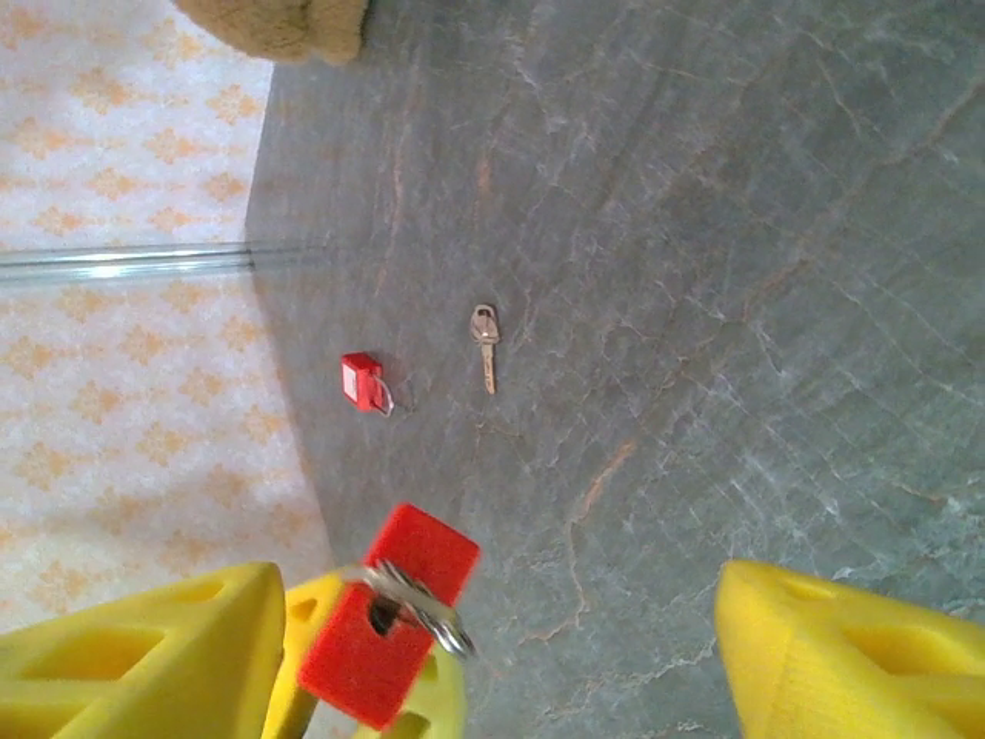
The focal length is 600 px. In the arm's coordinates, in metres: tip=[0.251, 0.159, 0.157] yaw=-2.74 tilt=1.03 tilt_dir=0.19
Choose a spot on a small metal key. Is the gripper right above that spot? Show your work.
Small metal key: pixel (484, 316)
Spot straight below the gripper: (940, 418)
Offset right in the picture ≈ -0.232 m
Offset up in the picture ≈ -0.008 m, ignoring height (the point only appears above the landing spot because of the viewpoint)
Picture right, in the arm's axes = (cos(yaw), sin(yaw)) = (cos(-2.74), sin(-2.74)) = (-0.920, -0.391)
Picture up, in the arm's axes = (-sin(yaw), cos(yaw)) = (0.391, -0.920)
Move = offset right * picture right + offset up * picture up = -0.232 * (-0.920, -0.391) + (-0.008) * (0.391, -0.920) = (0.210, 0.098) m
Target = tip + move = (0.251, 0.159) + (0.210, 0.098) = (0.461, 0.257) m
Distance to move = sqrt(0.210^2 + 0.098^2) = 0.232 m
Lined up (within 0.02 m)? 0.232 >= 0.02, so no
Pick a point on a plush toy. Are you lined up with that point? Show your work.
Plush toy: pixel (268, 30)
Spot straight below the gripper: (940, 418)
Offset right in the picture ≈ -0.383 m
Offset up in the picture ≈ 0.166 m
Picture right, in the arm's axes = (cos(yaw), sin(yaw)) = (cos(-2.74), sin(-2.74)) = (-0.920, -0.391)
Picture up, in the arm's axes = (-sin(yaw), cos(yaw)) = (0.391, -0.920)
Move = offset right * picture right + offset up * picture up = -0.383 * (-0.920, -0.391) + 0.166 * (0.391, -0.920) = (0.417, -0.003) m
Target = tip + move = (0.251, 0.159) + (0.417, -0.003) = (0.668, 0.156) m
Distance to move = sqrt(0.417^2 + (-0.003)^2) = 0.417 m
Lined up (within 0.02 m)? 0.417 >= 0.02, so no
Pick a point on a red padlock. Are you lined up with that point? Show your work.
Red padlock: pixel (363, 385)
Spot straight below the gripper: (940, 418)
Offset right in the picture ≈ -0.396 m
Offset up in the picture ≈ -0.091 m, ignoring height (the point only appears above the landing spot because of the viewpoint)
Picture right, in the arm's axes = (cos(yaw), sin(yaw)) = (cos(-2.74), sin(-2.74)) = (-0.920, -0.391)
Picture up, in the arm's axes = (-sin(yaw), cos(yaw)) = (0.391, -0.920)
Move = offset right * picture right + offset up * picture up = -0.396 * (-0.920, -0.391) + (-0.091) * (0.391, -0.920) = (0.329, 0.239) m
Target = tip + move = (0.251, 0.159) + (0.329, 0.239) = (0.580, 0.398) m
Distance to move = sqrt(0.329^2 + 0.239^2) = 0.407 m
Lined up (within 0.02 m)? 0.407 >= 0.02, so no
